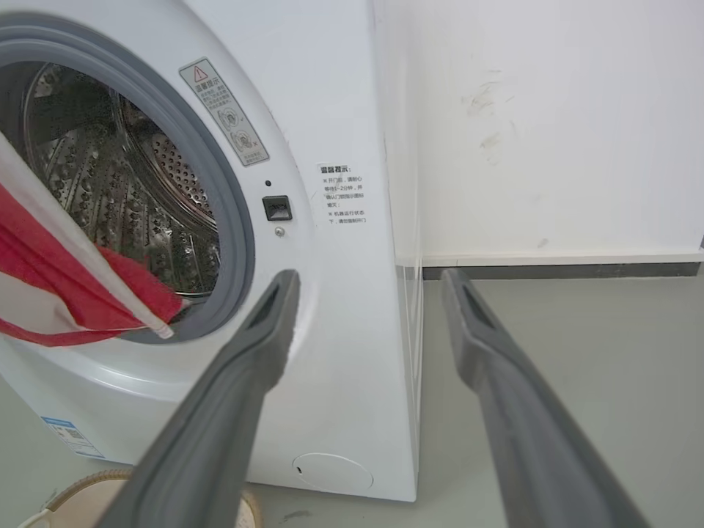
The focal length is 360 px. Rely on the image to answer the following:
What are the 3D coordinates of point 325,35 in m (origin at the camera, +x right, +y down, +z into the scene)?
(-0.017, -0.141, 0.219)

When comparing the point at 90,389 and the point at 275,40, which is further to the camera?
the point at 90,389

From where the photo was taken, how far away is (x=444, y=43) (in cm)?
71.6

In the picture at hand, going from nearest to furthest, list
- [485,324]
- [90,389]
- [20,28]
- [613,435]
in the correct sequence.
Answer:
[485,324], [20,28], [90,389], [613,435]

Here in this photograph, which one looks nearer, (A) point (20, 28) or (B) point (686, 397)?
(A) point (20, 28)

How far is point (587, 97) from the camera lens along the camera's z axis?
703 millimetres

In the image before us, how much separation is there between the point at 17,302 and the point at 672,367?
0.965 metres

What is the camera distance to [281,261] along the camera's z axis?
34.4cm

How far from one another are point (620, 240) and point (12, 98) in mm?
1112

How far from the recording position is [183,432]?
0.064 metres

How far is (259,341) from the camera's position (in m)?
0.084

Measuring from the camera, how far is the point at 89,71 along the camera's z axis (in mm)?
278

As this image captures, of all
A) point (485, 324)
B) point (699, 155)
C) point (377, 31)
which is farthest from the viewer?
point (699, 155)

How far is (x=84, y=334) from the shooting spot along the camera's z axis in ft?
1.115

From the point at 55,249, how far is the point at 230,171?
158mm

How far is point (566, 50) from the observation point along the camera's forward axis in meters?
0.670

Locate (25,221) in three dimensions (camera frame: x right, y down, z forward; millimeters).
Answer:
(-256, -33, 281)

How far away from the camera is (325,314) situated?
343 mm

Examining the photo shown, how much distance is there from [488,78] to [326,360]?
677 mm

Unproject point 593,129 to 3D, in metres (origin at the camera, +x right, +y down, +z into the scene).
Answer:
(0.510, -0.285, 0.729)

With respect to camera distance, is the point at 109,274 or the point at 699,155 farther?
the point at 699,155

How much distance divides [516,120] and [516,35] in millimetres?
163

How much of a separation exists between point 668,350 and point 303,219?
2.607 ft
